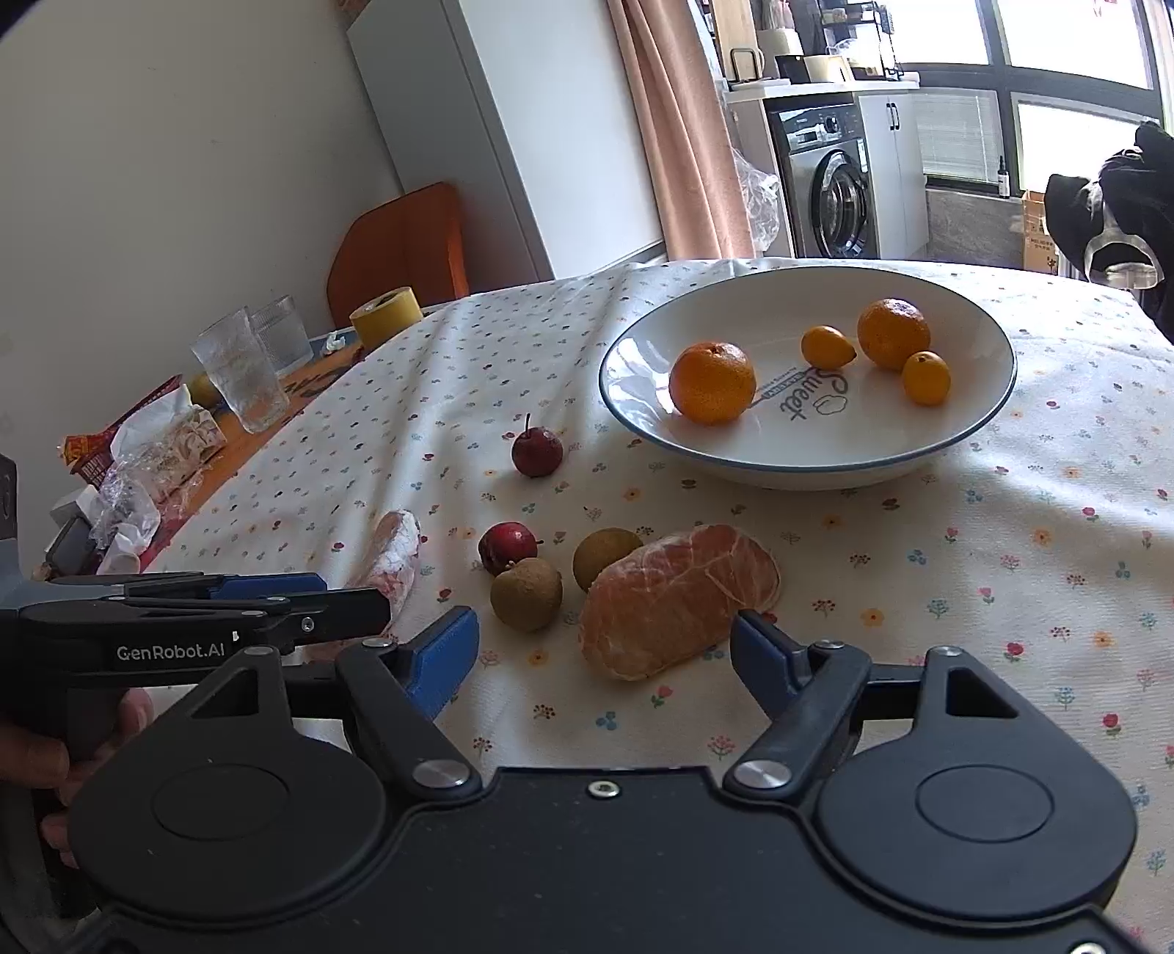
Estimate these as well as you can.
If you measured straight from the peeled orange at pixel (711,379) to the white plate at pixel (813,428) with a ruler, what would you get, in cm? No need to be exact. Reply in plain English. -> A straight line from the peeled orange at pixel (711,379) to the white plate at pixel (813,428) would be 5 cm long.
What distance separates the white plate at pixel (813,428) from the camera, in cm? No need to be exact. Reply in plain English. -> The distance from the camera to the white plate at pixel (813,428) is 24 cm.
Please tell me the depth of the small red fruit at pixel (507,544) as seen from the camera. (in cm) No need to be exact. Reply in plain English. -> Measured from the camera, the small red fruit at pixel (507,544) is 22 cm away.
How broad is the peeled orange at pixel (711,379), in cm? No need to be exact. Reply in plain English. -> The peeled orange at pixel (711,379) is approximately 4 cm in width.
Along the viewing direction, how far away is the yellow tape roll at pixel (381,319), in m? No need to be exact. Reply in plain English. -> The yellow tape roll at pixel (381,319) is at a depth of 0.55 m.
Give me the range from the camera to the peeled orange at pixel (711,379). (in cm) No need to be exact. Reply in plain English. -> The distance from the camera to the peeled orange at pixel (711,379) is 25 cm.
